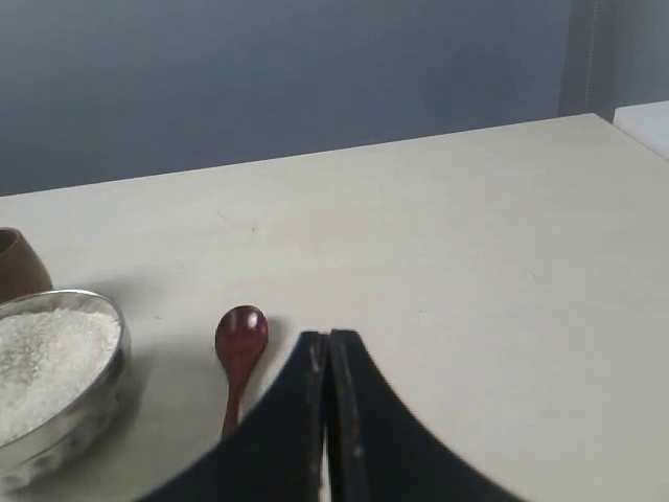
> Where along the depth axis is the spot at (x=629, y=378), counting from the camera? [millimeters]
About 324 millimeters from the camera.
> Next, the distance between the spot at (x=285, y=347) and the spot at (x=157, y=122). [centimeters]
Somewhere around 62.0 centimeters.
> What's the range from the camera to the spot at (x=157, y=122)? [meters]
The spot at (x=157, y=122) sits about 0.876 meters away.
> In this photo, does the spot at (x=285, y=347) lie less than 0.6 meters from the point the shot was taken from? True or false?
true
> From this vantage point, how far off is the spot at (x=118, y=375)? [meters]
That's 0.309 meters.
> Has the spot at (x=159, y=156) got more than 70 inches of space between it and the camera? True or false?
false
